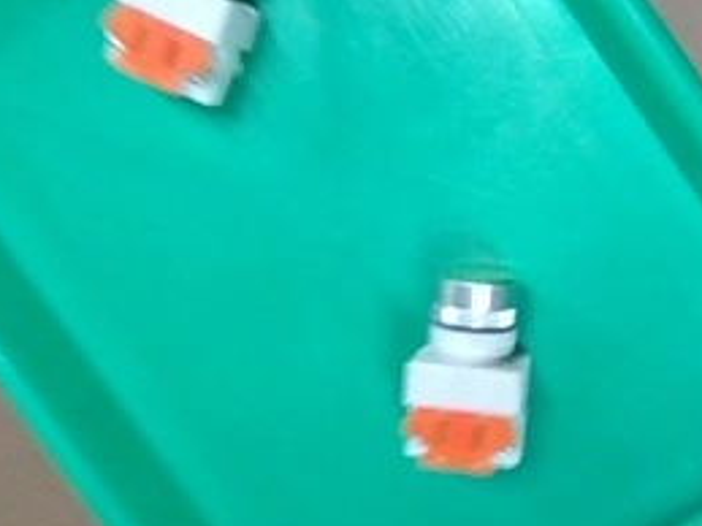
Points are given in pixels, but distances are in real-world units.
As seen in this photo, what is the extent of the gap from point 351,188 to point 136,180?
0.08 m

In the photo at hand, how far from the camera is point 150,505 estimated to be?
0.39 metres

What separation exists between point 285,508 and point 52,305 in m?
0.11

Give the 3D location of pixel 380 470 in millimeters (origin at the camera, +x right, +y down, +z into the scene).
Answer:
(11, 74, 376)

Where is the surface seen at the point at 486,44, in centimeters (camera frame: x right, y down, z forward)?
(4.5, -7.1, 34.3)

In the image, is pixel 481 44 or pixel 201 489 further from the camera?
pixel 201 489

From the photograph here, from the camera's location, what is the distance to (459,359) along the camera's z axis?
334 mm

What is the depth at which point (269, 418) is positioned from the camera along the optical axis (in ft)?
1.26

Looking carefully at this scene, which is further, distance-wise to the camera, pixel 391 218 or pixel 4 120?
pixel 4 120

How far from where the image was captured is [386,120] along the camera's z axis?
356 mm

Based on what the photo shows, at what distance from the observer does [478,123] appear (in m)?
0.35

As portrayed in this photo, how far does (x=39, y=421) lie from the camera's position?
1.250 ft

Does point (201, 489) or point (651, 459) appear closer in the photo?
point (651, 459)

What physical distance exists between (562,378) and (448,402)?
0.149 feet

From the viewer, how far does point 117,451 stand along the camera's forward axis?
1.275 ft

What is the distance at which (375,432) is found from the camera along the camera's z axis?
1.227 ft

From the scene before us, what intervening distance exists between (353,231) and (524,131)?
0.223 feet

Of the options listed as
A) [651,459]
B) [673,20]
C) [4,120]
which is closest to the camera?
[673,20]

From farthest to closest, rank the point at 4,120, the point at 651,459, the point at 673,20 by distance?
the point at 4,120
the point at 651,459
the point at 673,20

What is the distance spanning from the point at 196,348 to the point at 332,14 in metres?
0.13

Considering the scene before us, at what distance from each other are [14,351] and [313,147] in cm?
12.7

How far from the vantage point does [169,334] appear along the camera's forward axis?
389 millimetres

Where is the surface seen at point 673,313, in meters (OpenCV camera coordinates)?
(0.108, 0.017, 0.340)
